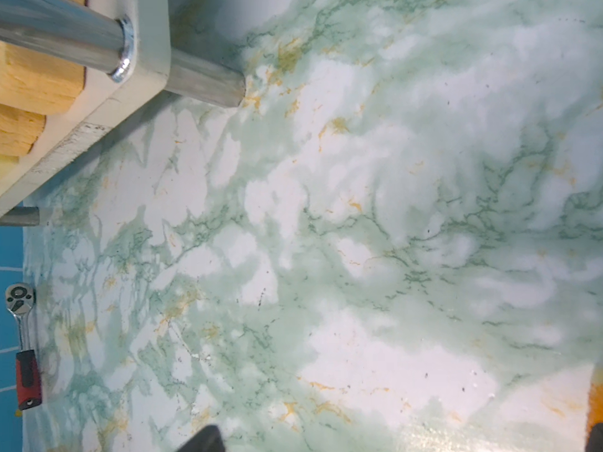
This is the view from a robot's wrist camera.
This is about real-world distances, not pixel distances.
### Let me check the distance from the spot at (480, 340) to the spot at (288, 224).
12.6 cm

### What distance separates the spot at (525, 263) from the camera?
12.3 cm

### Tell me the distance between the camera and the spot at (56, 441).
53.6 cm

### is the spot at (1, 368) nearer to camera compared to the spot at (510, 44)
Nope

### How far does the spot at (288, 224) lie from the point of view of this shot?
22.6 cm

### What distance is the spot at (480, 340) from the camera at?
13.5 cm

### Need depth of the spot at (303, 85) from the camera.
21.9 cm

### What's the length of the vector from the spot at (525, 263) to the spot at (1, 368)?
81.0 cm

